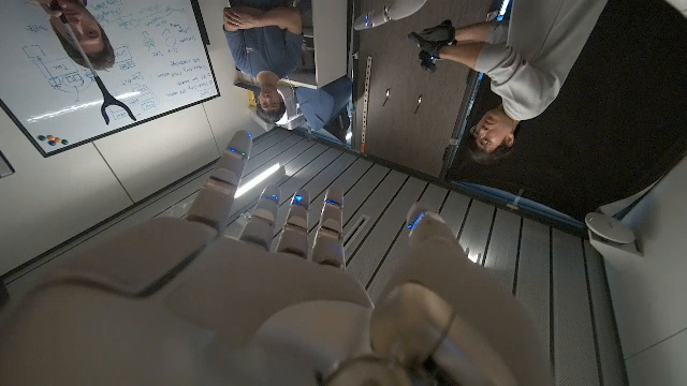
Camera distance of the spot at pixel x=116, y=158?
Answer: 1823 millimeters
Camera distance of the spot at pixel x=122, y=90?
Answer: 1553 millimeters
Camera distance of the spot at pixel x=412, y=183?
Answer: 2294 millimeters
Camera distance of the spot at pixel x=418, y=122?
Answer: 2049 millimeters
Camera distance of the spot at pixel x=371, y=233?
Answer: 1922 millimeters
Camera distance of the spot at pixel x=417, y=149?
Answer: 2203 millimeters
